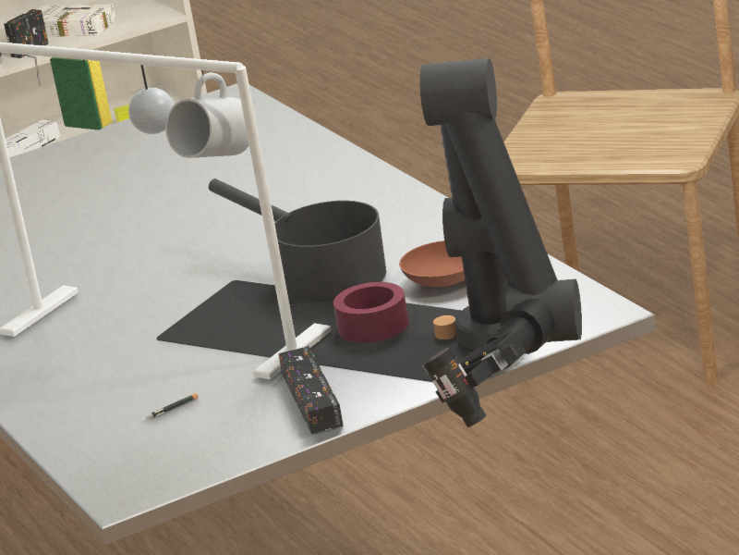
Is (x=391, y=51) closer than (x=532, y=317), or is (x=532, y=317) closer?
(x=532, y=317)

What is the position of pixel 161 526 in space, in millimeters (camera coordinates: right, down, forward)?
(-395, 472, 4957)

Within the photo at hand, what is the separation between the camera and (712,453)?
488.6cm

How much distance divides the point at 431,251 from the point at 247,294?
29.6cm

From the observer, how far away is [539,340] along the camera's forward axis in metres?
3.573

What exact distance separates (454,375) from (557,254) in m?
2.408

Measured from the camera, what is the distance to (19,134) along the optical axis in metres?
5.567

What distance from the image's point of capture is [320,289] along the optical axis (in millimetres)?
4000

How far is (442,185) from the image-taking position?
6.260 m

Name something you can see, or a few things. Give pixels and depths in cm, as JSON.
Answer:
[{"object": "pot", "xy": [321, 244], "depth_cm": 414.3}, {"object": "cylinder", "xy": [444, 327], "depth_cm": 381.7}]

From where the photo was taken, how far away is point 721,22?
5.204m

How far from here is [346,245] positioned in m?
3.974

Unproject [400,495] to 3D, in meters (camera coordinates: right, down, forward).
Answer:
(0.058, 0.410, 4.925)

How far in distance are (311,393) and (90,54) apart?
23.94 inches

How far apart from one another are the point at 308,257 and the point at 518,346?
57.9 cm

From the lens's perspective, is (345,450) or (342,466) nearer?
(345,450)

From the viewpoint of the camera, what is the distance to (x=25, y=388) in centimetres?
389.6

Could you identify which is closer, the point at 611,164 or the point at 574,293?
the point at 574,293
